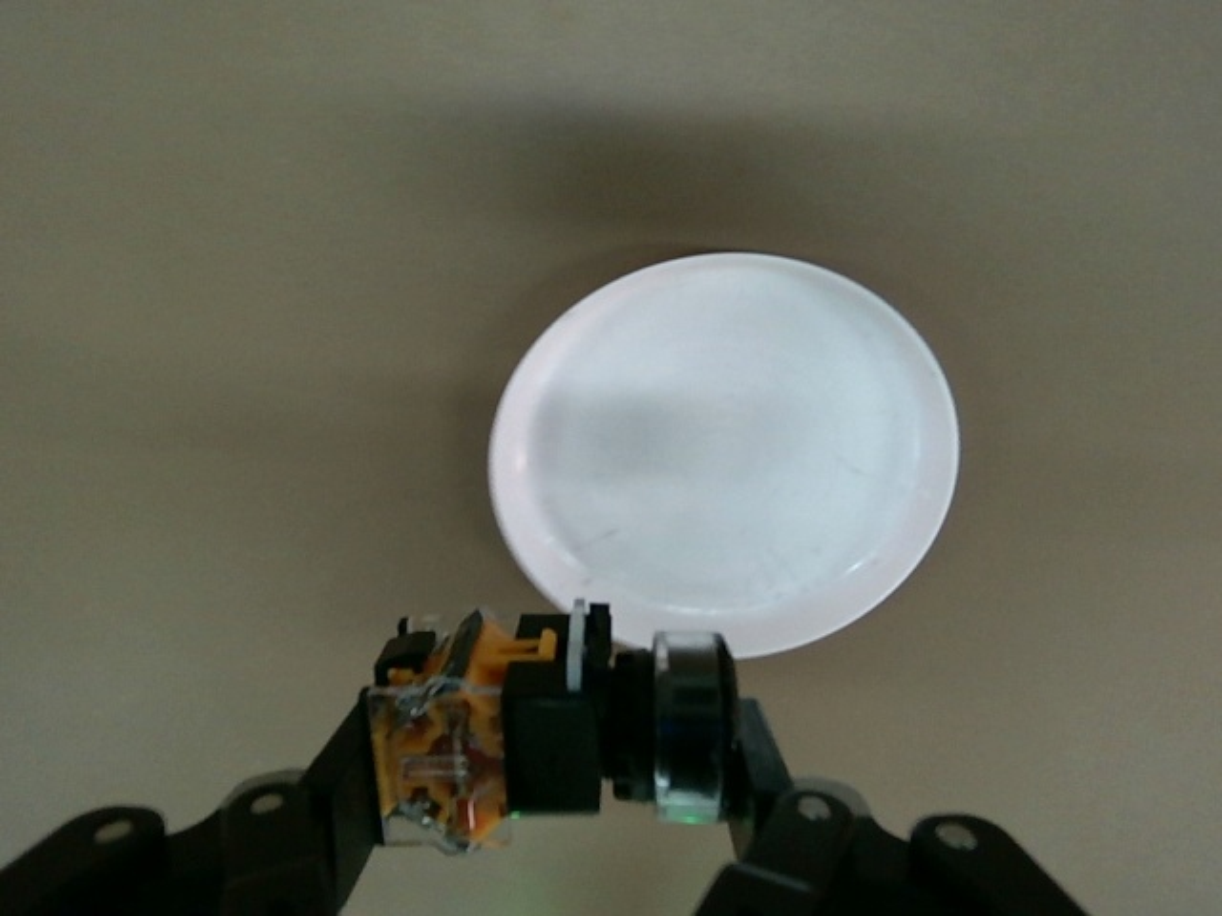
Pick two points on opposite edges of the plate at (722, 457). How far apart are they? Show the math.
Real size ~ 18.3 cm
Edges: (495, 424), (953, 480)
Size in the image = sqrt((953 - 495)**2 + (480 - 424)**2) = 461 px
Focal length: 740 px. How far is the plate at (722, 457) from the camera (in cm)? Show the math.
Distance from the camera = focal length * real size / size in the image = 740 * 18.3 / 461 = 29.4 cm
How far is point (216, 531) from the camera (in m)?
0.339
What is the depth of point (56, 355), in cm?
30.3
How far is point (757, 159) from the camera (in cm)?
25.6
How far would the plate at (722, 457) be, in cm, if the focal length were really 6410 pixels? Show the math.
Distance from the camera = focal length * real size / size in the image = 6410 * 18.3 / 461 = 254.5 cm
